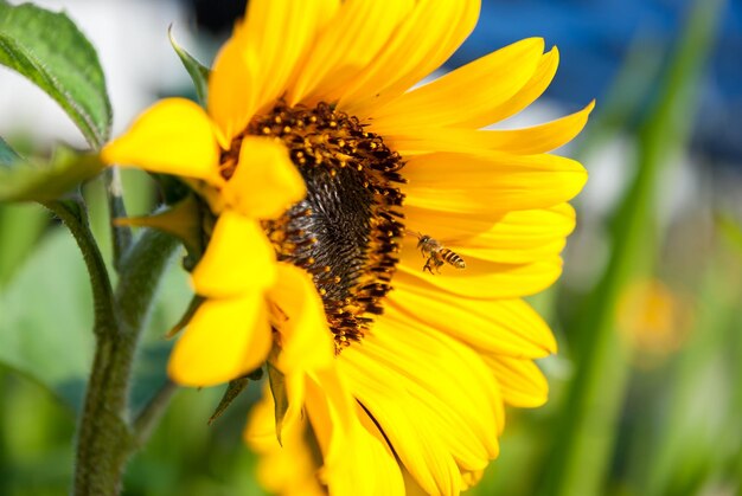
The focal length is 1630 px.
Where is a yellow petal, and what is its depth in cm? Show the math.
Location: (490, 182)
Edge pixels: (402, 187), (584, 180)
Span in the image = √((584 - 402)² + (187 - 180)²) = 182 px
Physical span ≈ 4.0 cm
Depth = focal length · physical span / span in the image = 1630 · 4.0 / 182 = 35.8 cm
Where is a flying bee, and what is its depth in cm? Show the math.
Location: (437, 253)
Edge pixels: (413, 233), (464, 268)
Span in the image = √((464 - 413)² + (268 - 233)²) = 62 px
Physical span ≈ 1.4 cm
Depth = focal length · physical span / span in the image = 1630 · 1.4 / 62 = 36.8 cm
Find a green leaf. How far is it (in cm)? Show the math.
Location: (277, 397)
Edge pixels: (269, 361), (282, 445)
Span in the image = √((282 - 269)² + (445 - 361)²) = 85 px
Physical span ≈ 1.7 cm
Depth = focal length · physical span / span in the image = 1630 · 1.7 / 85 = 32.6 cm
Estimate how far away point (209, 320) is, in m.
0.28
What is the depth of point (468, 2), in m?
0.33
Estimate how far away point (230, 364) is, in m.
0.29
